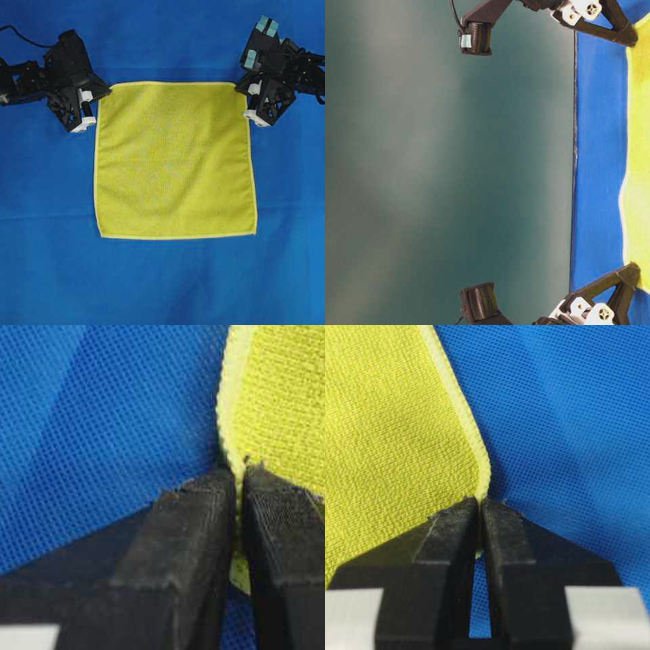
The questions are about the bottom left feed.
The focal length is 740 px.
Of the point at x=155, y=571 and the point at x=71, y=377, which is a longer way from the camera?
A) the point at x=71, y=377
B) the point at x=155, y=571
A
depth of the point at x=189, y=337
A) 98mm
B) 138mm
B
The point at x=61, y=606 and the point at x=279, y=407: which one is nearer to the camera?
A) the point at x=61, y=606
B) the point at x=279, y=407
A
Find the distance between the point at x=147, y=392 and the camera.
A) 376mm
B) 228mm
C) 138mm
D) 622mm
C
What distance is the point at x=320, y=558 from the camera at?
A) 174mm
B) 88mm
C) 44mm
B
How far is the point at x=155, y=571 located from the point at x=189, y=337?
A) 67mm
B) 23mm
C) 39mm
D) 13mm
A
